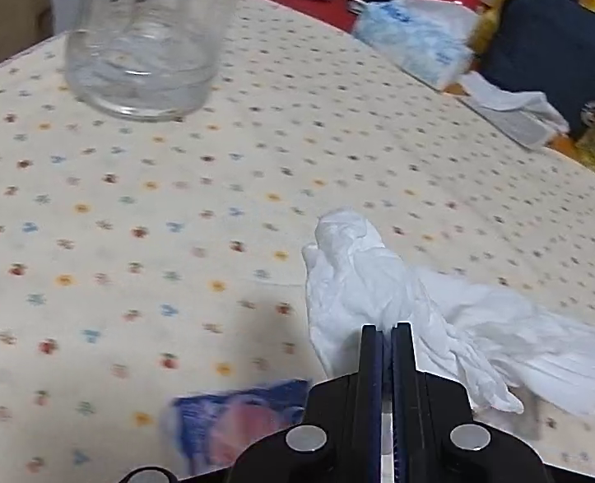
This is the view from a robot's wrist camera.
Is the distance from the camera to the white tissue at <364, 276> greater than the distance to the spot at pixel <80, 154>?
no

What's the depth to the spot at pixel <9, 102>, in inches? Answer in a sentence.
It's about 11.7in away.

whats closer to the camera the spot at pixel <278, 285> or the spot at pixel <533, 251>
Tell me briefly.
The spot at pixel <278, 285>.

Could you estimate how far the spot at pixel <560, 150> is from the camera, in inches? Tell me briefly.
Maybe 24.7in.

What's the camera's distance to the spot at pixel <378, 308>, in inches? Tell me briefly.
Roughly 5.6in.

